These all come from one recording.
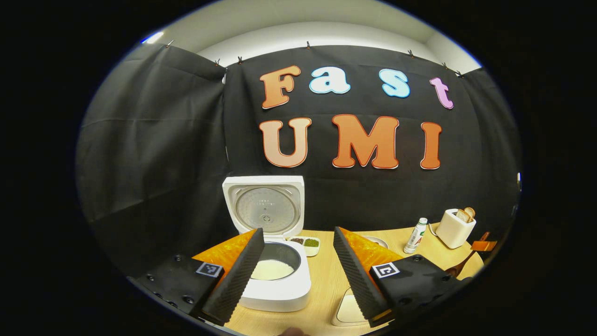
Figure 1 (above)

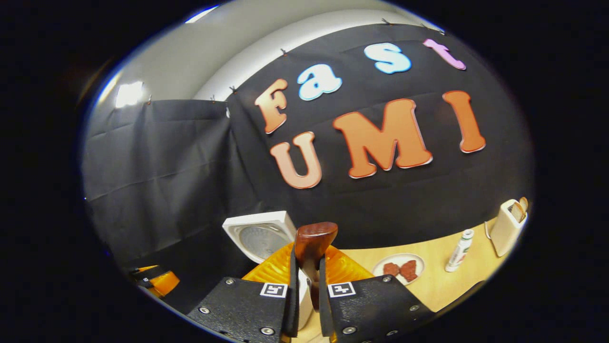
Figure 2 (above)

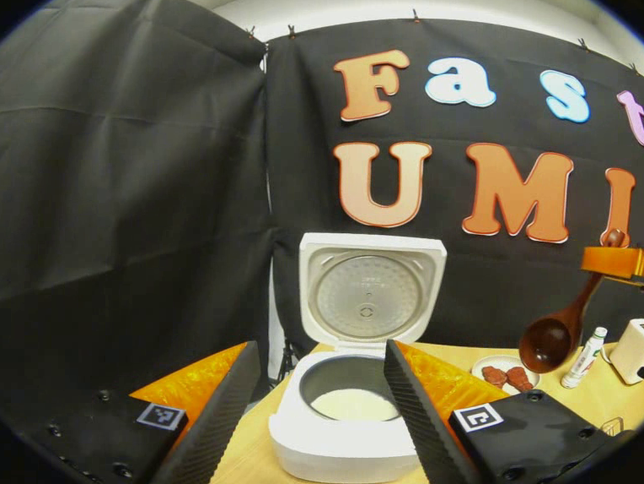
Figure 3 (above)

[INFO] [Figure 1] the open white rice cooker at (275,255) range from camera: 0.46 meters
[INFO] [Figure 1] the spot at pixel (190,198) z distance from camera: 0.67 meters
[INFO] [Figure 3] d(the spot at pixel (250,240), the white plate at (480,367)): 0.91 meters
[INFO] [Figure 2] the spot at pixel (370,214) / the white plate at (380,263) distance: 0.28 meters
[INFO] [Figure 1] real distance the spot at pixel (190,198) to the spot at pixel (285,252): 0.62 meters
